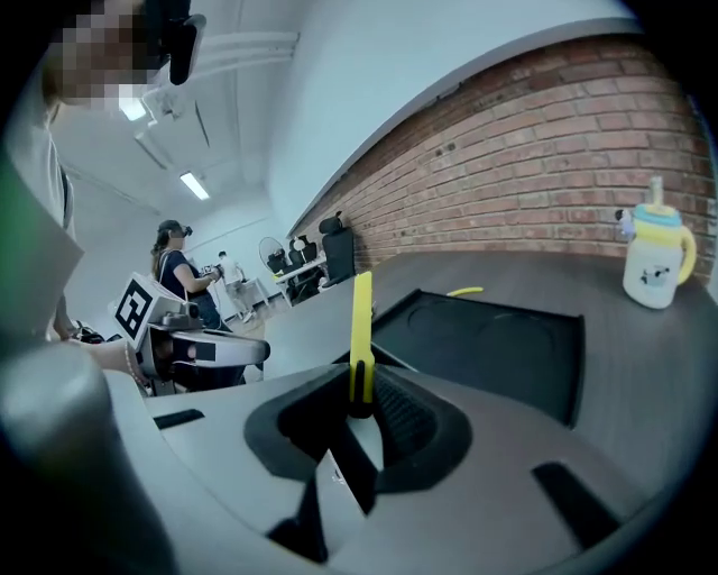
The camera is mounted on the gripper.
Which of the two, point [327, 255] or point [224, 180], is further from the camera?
Point [224, 180]
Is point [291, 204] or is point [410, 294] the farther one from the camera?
Point [291, 204]
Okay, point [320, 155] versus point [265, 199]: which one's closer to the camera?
Point [320, 155]
